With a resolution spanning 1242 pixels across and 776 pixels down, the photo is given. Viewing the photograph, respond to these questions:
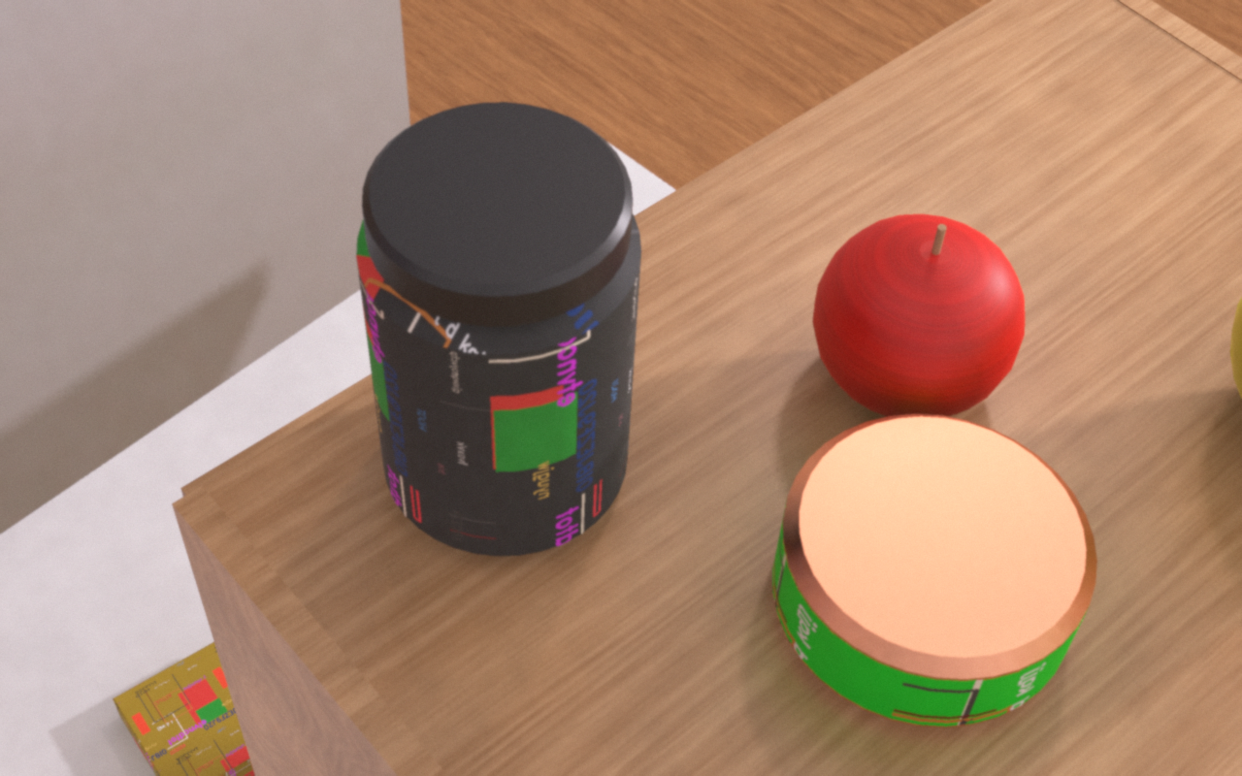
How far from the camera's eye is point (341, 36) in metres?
1.417

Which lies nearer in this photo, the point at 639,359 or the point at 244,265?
the point at 639,359

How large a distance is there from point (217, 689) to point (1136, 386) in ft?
2.073

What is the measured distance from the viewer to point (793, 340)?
1.765ft

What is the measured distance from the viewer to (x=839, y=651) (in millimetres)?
441

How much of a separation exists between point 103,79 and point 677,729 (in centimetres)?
94.7

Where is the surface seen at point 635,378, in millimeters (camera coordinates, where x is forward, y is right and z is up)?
(526, 4, 3)

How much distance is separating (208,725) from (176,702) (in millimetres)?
25

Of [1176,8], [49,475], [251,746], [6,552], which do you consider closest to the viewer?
[251,746]

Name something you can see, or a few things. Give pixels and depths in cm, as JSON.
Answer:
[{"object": "can", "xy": [931, 569], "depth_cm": 44.5}]

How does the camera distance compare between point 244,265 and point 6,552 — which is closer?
point 6,552

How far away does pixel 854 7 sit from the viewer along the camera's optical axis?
9.201 ft

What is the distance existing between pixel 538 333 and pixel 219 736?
638mm

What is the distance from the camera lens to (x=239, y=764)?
960 mm

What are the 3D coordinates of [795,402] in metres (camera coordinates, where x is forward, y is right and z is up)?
(0.523, 0.054, -0.004)

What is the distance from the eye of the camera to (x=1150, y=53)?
631 millimetres

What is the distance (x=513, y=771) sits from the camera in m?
0.443

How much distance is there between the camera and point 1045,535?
0.453 meters
